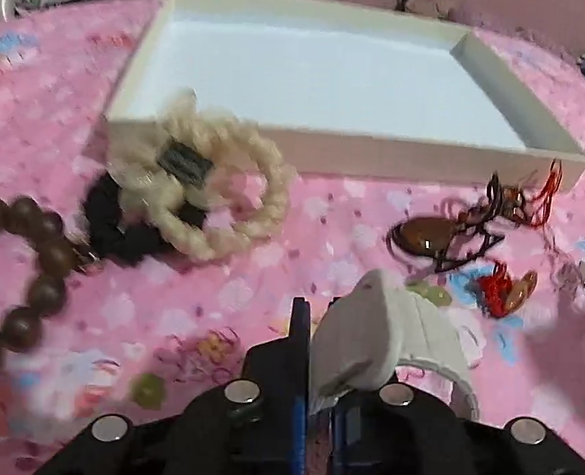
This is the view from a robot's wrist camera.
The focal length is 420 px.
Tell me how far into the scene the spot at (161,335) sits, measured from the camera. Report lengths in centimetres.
approximately 16.6 cm
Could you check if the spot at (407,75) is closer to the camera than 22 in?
yes
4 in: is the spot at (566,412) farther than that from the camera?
yes
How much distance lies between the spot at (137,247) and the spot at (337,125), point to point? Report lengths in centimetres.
approximately 16.9 cm
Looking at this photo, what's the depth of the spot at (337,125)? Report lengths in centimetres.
approximately 28.7 cm
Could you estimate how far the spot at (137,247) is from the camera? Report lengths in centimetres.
approximately 17.9 cm
